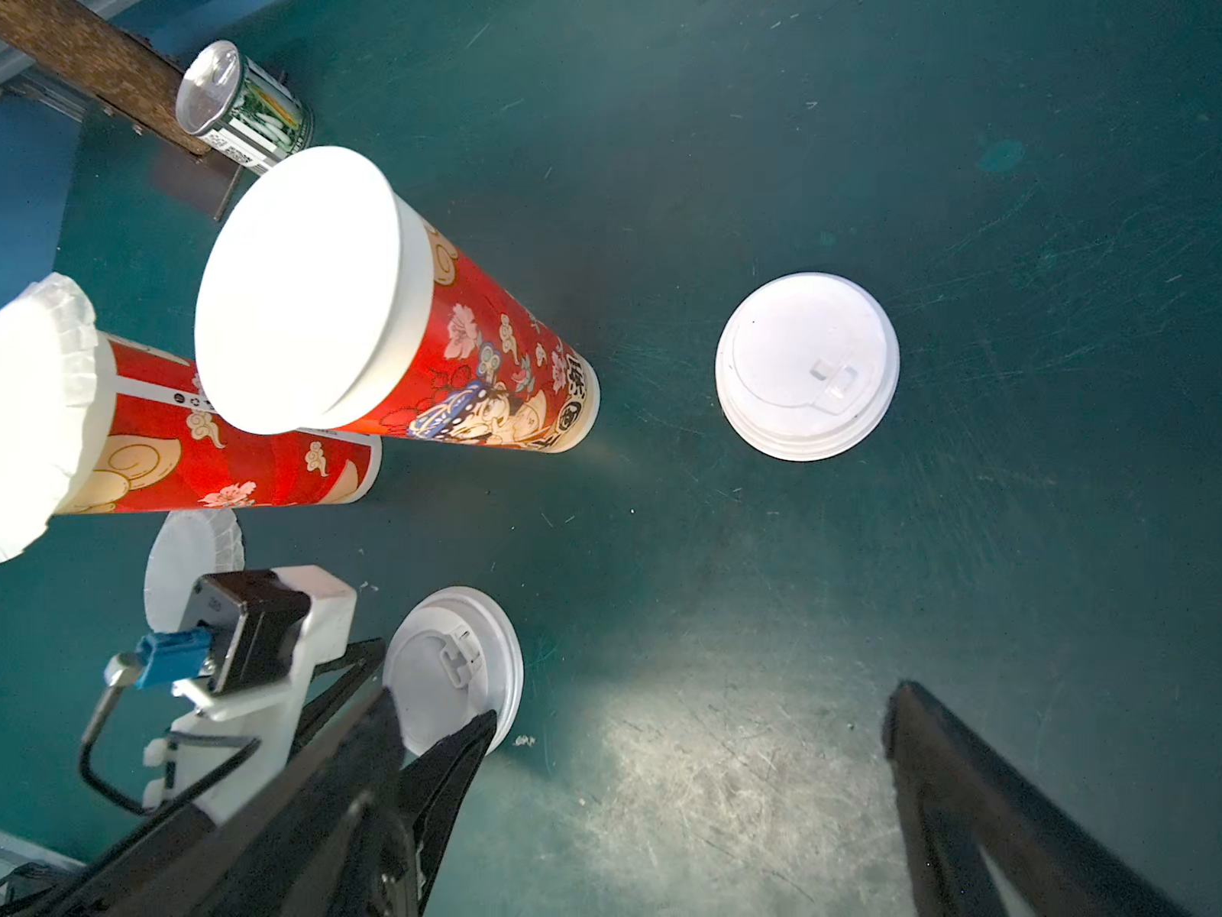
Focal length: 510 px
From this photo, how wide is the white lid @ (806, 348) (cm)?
Maybe 8.8 centimetres.
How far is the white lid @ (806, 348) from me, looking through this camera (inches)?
It's 10.2 inches away.
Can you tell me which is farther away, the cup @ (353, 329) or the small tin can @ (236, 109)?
The small tin can is deeper.
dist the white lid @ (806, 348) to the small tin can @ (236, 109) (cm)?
Best guess: 46.5 centimetres.
